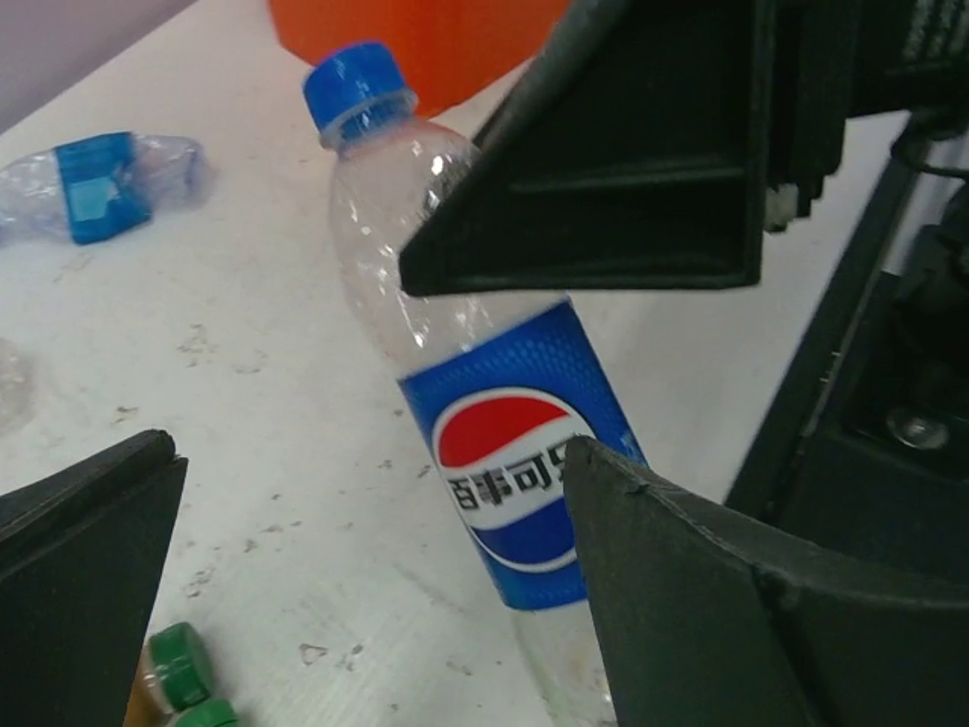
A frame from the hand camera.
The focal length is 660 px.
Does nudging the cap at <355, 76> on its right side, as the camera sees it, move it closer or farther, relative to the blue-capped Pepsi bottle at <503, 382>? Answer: farther
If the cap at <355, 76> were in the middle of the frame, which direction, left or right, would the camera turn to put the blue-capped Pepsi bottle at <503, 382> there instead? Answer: right
